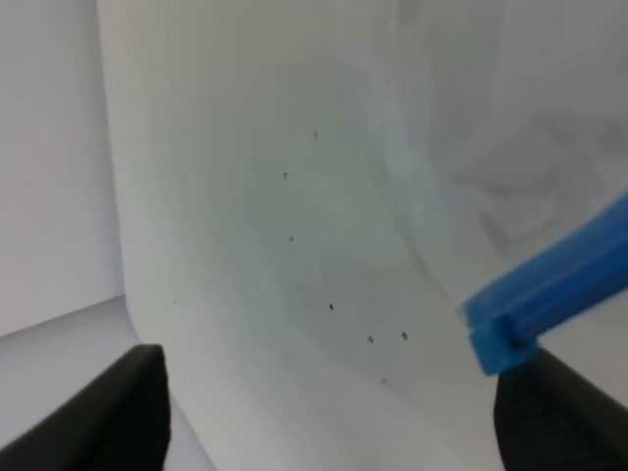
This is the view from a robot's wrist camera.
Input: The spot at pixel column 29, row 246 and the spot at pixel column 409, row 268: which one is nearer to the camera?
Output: the spot at pixel column 409, row 268
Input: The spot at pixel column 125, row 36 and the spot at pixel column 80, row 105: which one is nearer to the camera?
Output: the spot at pixel column 125, row 36
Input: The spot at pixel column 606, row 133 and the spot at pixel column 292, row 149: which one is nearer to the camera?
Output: the spot at pixel column 606, row 133
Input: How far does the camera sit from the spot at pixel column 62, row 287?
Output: 57.3 cm
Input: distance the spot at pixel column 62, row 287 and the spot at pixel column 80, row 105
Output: 20.0 cm
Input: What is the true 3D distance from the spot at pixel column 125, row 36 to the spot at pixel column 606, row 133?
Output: 27.5 cm
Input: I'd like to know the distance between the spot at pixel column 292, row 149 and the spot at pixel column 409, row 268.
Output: 6.3 cm
